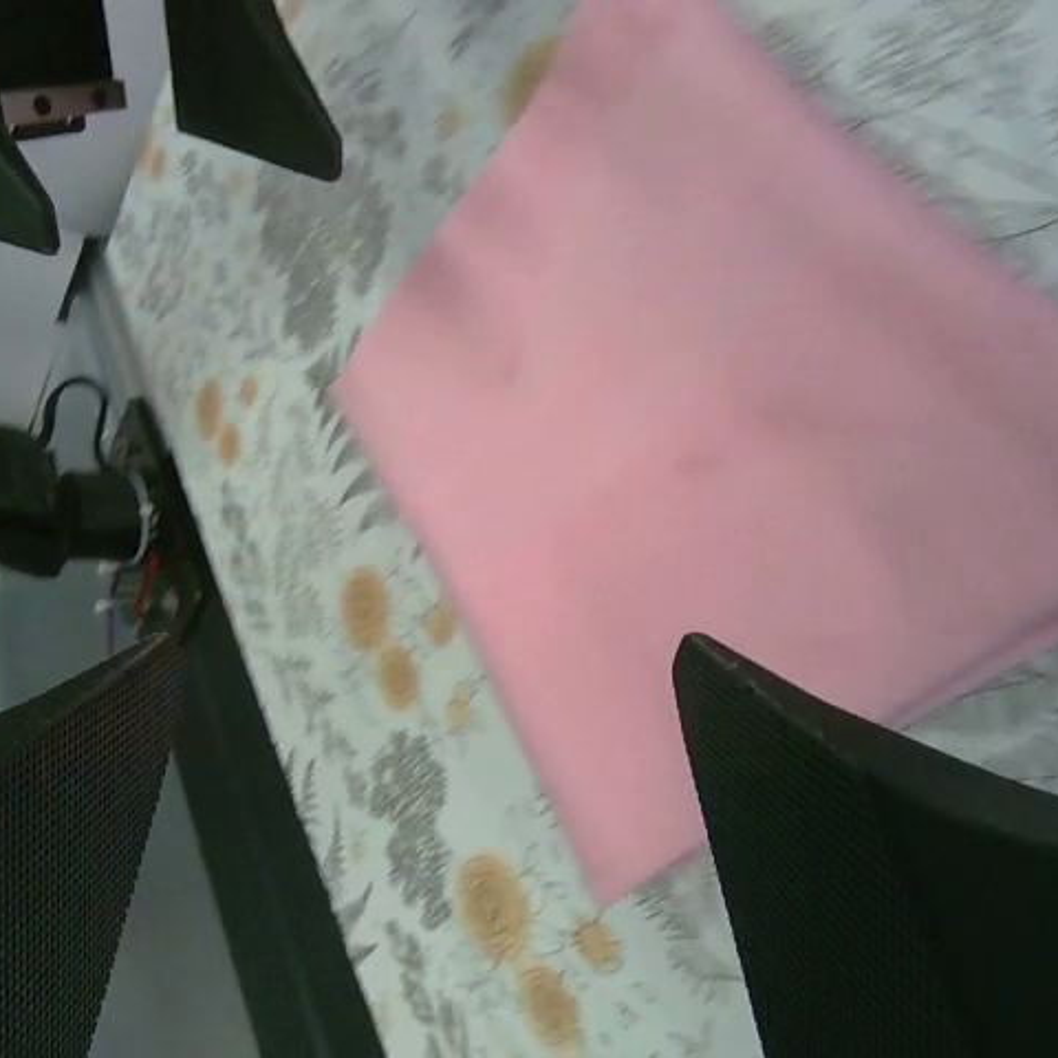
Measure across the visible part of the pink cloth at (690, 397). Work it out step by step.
True size ≈ 21.9 cm
Opposite edges: (429, 548), (964, 240)
Apparent size = √((964 - 429)² + (548 - 240)²) = 617 px
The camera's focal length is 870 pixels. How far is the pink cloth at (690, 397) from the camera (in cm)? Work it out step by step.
Depth = focal length × true size / apparent size = 870 × 21.9 / 617 = 30.9 cm
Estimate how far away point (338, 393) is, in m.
0.43
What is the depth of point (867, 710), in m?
0.24
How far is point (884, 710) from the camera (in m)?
0.23
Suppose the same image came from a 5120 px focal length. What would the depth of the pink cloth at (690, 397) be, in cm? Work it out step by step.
Depth = focal length × true size / apparent size = 5120 × 21.9 / 617 = 181.7 cm
